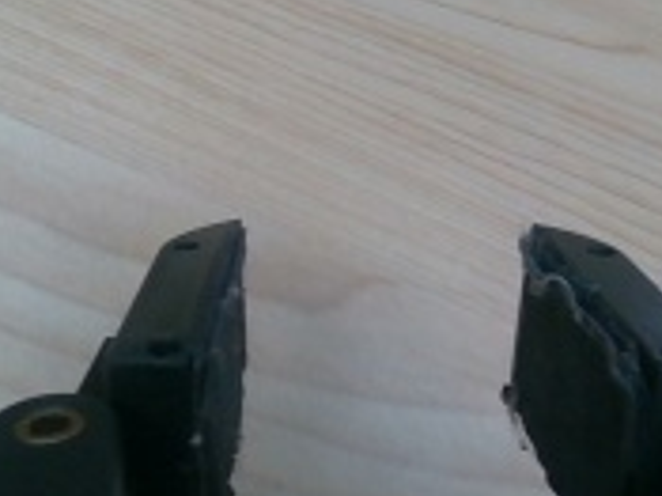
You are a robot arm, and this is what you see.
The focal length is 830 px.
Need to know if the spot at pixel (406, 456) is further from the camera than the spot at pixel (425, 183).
No
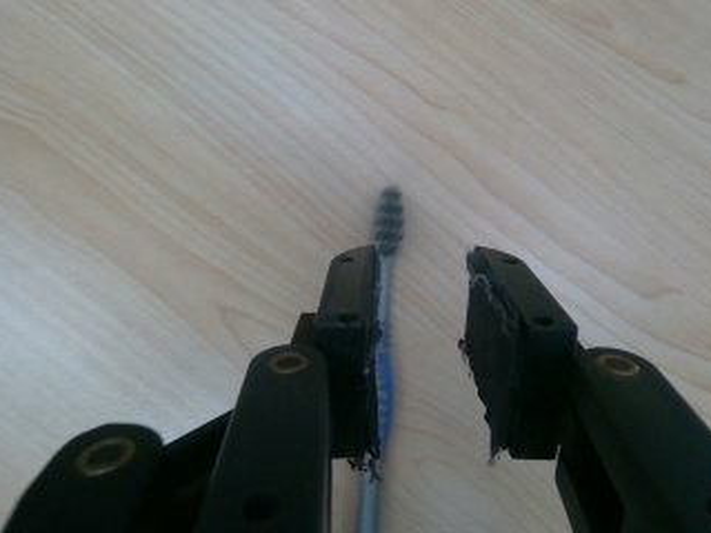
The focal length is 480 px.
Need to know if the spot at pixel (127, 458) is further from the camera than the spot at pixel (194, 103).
No
